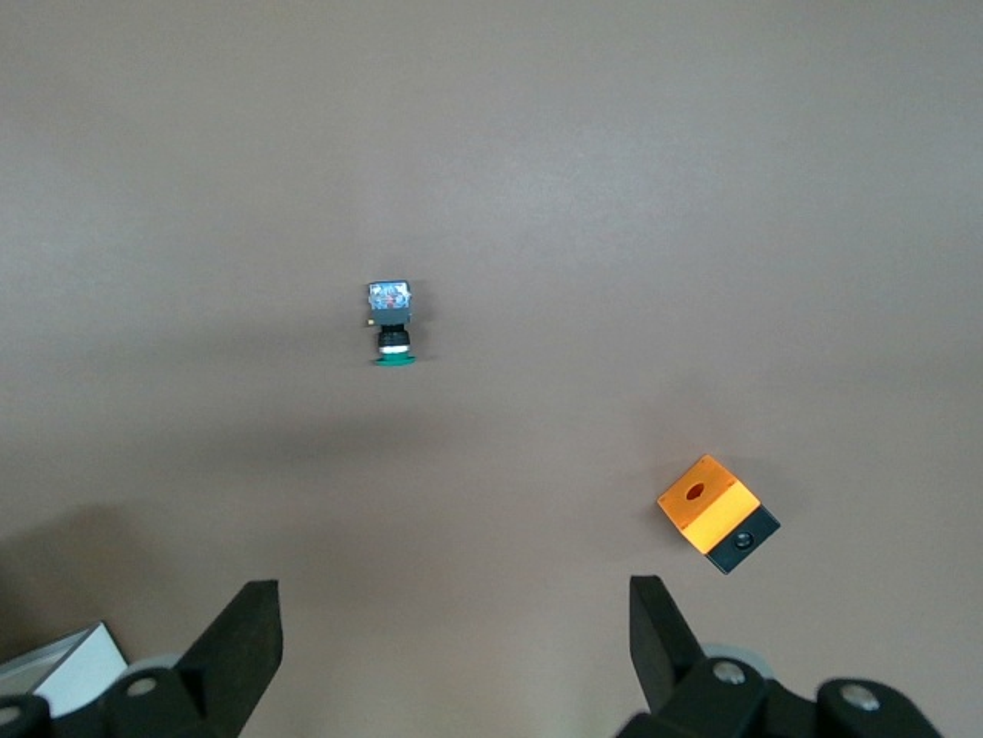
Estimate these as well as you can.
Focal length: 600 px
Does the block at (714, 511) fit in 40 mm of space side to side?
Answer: no
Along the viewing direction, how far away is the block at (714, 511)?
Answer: 21.4 in
